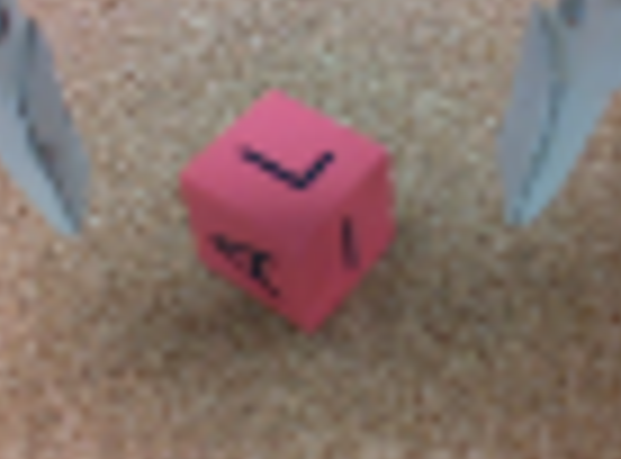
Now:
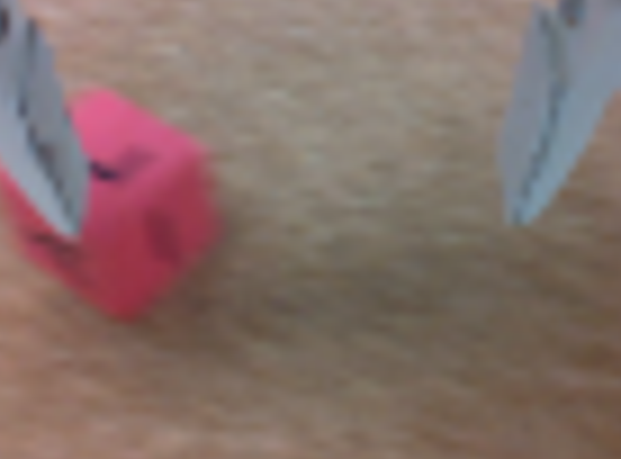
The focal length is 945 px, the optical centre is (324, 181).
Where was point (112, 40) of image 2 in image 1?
[265, 47]
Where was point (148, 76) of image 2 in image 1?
[305, 82]
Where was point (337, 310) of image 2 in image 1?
[523, 319]
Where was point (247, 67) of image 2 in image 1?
[404, 72]
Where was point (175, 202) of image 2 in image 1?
[361, 207]
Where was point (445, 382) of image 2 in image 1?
out of view
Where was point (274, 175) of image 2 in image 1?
[443, 181]
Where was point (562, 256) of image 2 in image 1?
out of view
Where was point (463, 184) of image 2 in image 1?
out of view
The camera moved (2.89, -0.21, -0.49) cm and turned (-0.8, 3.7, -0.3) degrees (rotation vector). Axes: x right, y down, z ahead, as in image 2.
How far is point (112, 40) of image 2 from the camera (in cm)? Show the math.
In image 1: (265, 47)
Lens distortion: small
Without the rotation = (265, 47) rotated by (0.8, -3.7, 0.3) degrees = (204, 32)
Disparity in x = 204 - 112 = 92 px
Pixels from centre = 204 - 324 = -120 px
Depth = (focal length * move right - pixels from centre * move ahead) / disparity = (945 * 2.89 - (-120) * (-0.49)) / 92 = (2731.05 - 58.8) / 92 = 2672.25 / 92 = 29.0 cm
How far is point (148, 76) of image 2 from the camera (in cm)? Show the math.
In image 1: (305, 82)
Lens distortion: small
Without the rotation = (305, 82) rotated by (0.8, -3.7, 0.3) degrees = (244, 68)
Disparity in x = 244 - 148 = 96 px
Pixels from centre = 244 - 324 = -80 px
Depth = (focal length * move right - pixels from centre * move ahead) / disparity = (945 * 2.89 - (-80) * (-0.49)) / 96 = (2731.05 - 39.2) / 96 = 2691.85 / 96 = 28.0 cm
